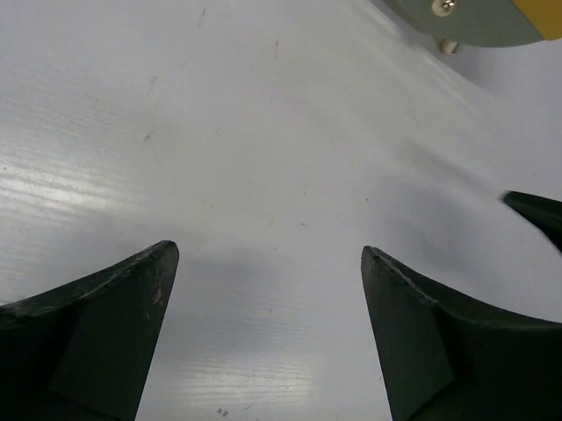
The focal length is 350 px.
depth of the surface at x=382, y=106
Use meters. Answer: approximately 0.351 meters
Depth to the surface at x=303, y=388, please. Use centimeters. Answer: approximately 29.7 centimeters
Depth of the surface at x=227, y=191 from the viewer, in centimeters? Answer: approximately 26.7 centimeters
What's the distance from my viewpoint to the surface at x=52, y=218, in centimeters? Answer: approximately 21.0 centimeters
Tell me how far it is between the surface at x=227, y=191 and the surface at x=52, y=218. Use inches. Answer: approximately 4.6 inches
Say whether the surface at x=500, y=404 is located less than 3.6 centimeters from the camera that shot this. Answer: no
